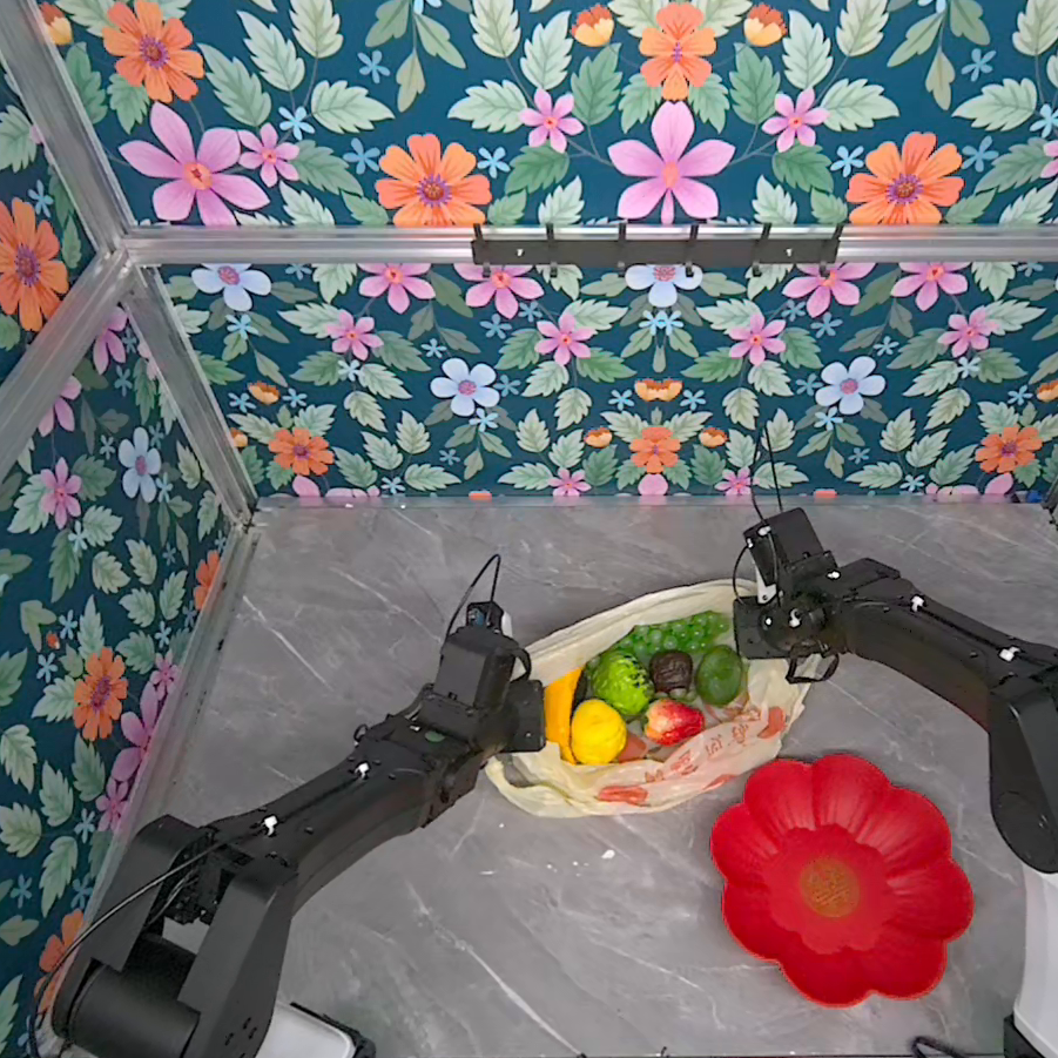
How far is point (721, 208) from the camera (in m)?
0.938
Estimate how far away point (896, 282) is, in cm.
101.0
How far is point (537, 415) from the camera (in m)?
1.155
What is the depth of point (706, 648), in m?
1.041
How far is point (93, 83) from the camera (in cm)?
83.4
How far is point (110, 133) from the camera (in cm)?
87.3
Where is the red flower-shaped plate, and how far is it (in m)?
(842, 877), 0.891 m
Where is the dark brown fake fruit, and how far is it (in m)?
(673, 672), 0.997 m
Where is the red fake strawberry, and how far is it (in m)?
(669, 721), 0.963 m
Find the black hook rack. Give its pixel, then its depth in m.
(551, 251), 0.935 m
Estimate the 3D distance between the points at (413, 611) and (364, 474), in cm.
24.2
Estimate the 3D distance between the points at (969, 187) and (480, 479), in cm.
71.2
